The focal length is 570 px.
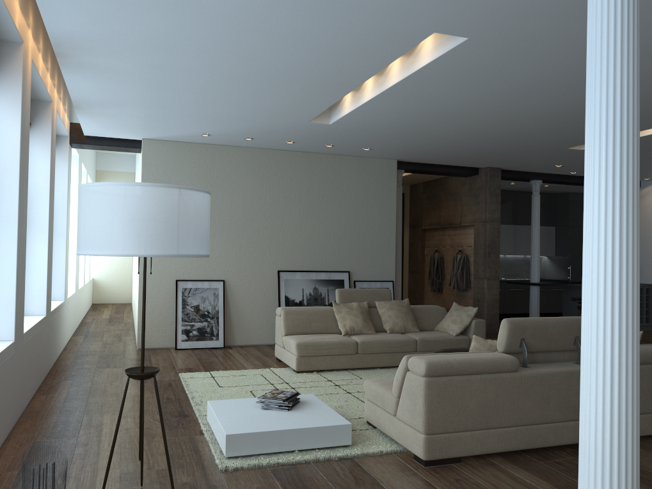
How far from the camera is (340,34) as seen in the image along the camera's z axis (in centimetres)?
414

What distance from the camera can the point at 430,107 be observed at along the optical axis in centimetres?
613

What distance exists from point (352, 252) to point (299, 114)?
313 centimetres

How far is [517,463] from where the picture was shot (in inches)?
151

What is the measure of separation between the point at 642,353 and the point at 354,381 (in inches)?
112

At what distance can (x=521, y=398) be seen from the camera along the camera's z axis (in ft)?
13.0

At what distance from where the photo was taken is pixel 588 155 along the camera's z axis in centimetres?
189

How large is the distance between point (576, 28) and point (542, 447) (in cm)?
295

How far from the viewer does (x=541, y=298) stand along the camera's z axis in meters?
13.1

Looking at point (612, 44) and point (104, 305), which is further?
point (104, 305)

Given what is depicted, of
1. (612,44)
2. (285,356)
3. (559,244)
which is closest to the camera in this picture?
(612,44)

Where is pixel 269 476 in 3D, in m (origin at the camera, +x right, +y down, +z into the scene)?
(-0.35, 1.44, 3.53)

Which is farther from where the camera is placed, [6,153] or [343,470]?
[6,153]

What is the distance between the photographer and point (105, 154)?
14.9 metres

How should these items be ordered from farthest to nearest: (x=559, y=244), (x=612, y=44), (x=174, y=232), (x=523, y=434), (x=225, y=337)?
(x=559, y=244)
(x=225, y=337)
(x=523, y=434)
(x=174, y=232)
(x=612, y=44)

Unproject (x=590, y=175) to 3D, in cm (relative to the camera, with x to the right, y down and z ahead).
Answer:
(87, -23, 188)

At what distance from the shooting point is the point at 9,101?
173 inches

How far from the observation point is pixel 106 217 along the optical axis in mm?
2812

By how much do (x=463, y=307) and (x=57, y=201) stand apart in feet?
19.0

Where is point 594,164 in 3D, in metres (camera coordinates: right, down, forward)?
(0.88, -0.26, 1.86)

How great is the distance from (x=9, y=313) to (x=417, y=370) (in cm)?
312

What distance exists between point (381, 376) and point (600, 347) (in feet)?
15.8

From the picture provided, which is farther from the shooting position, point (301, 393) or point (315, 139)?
point (315, 139)
